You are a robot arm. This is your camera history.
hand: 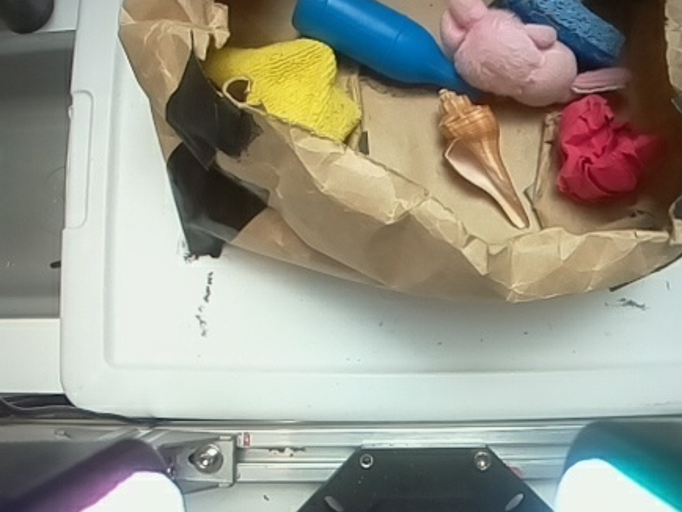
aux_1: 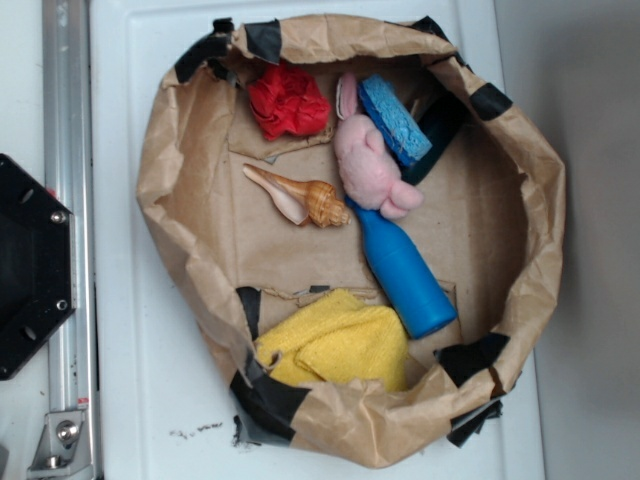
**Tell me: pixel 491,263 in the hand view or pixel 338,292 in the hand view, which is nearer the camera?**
pixel 491,263 in the hand view

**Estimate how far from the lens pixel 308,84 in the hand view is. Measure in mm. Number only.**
285

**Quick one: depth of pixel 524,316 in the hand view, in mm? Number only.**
290

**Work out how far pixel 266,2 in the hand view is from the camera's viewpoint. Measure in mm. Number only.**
319

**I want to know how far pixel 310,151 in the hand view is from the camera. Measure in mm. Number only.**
194

